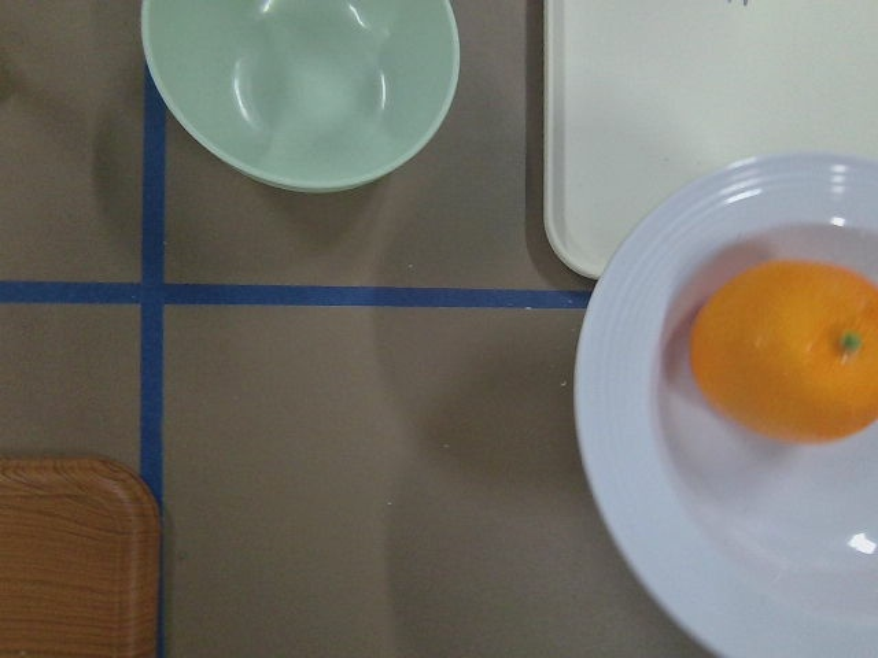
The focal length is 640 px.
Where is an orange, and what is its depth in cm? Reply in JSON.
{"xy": [785, 336], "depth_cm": 22.4}
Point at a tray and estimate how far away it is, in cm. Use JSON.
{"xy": [672, 89], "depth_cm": 37.2}
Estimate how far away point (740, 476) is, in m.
0.251
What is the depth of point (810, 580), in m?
0.243
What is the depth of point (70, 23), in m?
0.308
